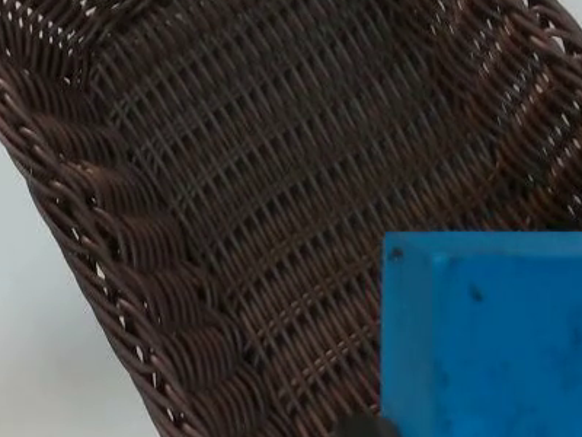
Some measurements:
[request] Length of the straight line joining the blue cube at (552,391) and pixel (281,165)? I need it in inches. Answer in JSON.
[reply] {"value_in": 10.6}
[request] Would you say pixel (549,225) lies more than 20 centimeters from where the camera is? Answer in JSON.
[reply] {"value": true}
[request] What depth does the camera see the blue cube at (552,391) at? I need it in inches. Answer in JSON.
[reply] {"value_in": 3.7}
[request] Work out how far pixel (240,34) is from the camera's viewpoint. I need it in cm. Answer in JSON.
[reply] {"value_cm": 37.7}
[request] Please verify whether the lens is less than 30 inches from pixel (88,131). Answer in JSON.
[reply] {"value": true}
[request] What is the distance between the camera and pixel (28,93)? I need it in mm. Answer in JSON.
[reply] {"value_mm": 330}
